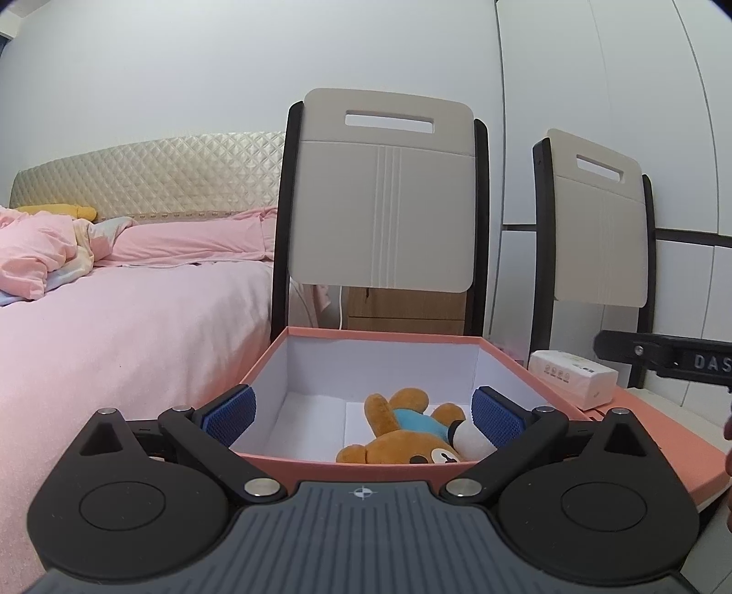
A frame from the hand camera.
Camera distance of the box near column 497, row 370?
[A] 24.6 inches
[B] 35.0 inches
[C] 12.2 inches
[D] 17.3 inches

D

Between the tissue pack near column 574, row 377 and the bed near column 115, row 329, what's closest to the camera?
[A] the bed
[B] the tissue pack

A

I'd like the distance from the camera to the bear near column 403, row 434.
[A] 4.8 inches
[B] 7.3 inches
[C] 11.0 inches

C

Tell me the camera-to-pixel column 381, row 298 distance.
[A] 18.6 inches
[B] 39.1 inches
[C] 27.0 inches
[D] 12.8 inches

B

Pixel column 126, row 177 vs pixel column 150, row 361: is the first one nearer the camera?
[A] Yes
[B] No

B

